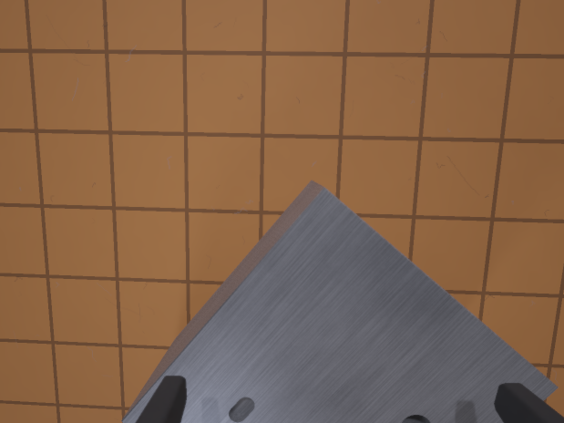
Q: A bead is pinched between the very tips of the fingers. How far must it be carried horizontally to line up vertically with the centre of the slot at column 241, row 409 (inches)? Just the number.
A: 2
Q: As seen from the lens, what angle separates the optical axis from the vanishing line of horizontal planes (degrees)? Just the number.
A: 82
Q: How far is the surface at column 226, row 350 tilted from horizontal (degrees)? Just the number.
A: 0
